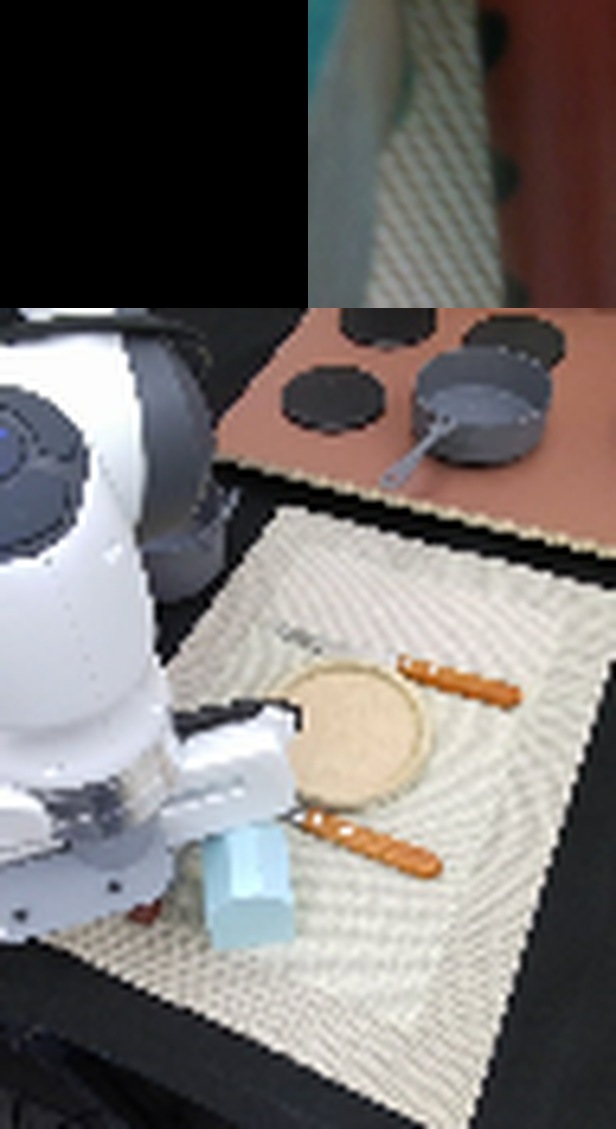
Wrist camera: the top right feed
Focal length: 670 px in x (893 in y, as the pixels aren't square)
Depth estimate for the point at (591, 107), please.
About 75mm.
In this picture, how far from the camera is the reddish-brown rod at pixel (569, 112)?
About 76mm.
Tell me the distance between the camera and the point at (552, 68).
About 74mm.
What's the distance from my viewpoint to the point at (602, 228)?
About 81mm.
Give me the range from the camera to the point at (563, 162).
About 78mm.
